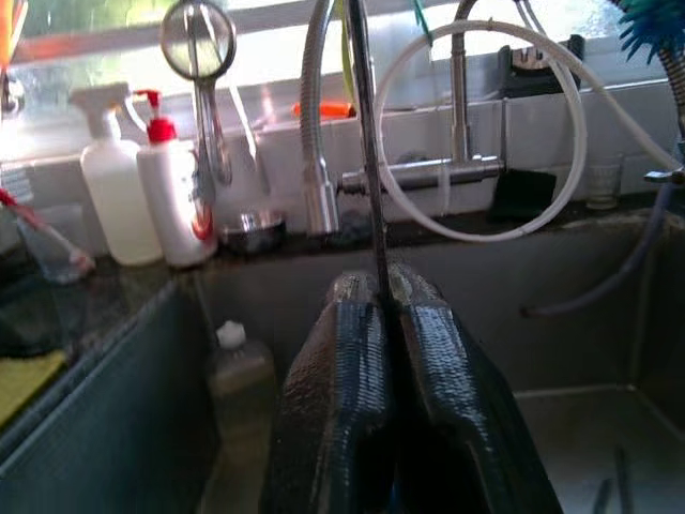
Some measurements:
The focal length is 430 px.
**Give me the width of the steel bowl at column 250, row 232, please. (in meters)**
0.077 meters

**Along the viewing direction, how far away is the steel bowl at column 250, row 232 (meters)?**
0.489 meters

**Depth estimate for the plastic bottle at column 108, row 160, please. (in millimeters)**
464 millimeters

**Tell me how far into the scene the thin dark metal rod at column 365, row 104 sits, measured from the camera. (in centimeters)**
8.6 centimeters

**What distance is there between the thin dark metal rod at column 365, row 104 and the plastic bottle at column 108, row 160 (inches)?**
18.4 inches

